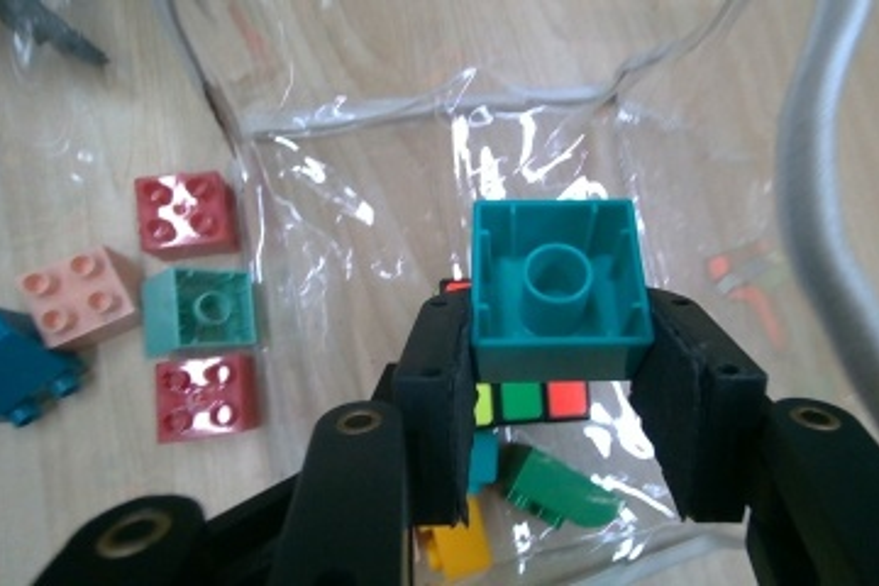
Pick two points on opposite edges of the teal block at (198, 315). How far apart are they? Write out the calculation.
Physical size ≈ 3.1 cm
Opposite edges: (193, 269), (202, 346)
Size in pixels = sqrt((202 - 193)^2 + (346 - 269)^2) = 78 px
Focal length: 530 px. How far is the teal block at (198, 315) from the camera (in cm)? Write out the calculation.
Depth = focal length * physical size / size in pixels = 530 * 3.1 / 78 = 21.1 cm
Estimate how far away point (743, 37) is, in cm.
32.2
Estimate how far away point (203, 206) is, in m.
0.221
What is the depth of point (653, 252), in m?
0.282
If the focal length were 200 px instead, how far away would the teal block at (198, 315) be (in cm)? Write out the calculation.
Depth = focal length * physical size / size in pixels = 200 * 3.1 / 78 = 7.9 cm
